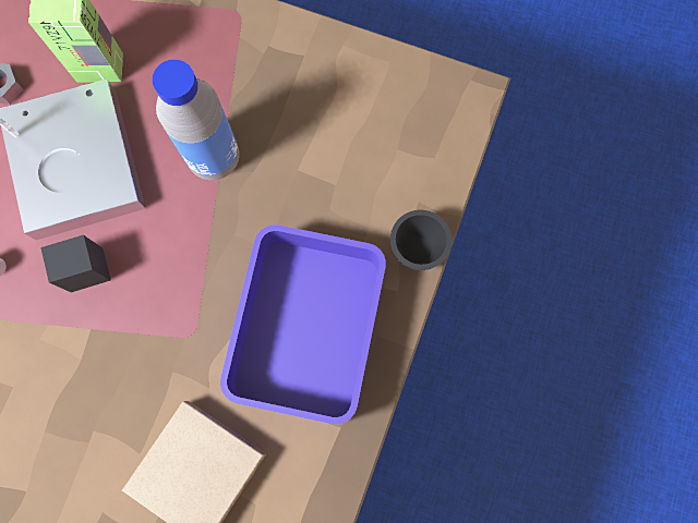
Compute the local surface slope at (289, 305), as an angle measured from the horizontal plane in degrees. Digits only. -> 0
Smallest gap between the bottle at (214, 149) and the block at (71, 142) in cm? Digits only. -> 4.6
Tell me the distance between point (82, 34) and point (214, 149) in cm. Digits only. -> 14.4
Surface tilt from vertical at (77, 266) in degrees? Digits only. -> 89
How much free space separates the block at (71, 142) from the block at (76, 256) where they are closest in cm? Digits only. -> 2.4
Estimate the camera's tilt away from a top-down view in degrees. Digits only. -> 12
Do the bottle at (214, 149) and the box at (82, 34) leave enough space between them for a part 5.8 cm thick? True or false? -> True
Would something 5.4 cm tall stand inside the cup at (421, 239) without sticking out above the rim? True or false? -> False
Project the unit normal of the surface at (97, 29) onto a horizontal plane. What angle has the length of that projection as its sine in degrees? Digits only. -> 90
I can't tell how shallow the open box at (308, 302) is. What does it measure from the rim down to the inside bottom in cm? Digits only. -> 4.1
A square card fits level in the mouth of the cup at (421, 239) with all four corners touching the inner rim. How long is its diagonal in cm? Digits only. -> 4.3
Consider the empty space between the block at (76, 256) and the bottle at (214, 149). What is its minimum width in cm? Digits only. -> 10.5
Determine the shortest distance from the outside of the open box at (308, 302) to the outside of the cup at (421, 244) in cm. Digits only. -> 0.9
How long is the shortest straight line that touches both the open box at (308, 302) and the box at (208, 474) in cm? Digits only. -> 2.2
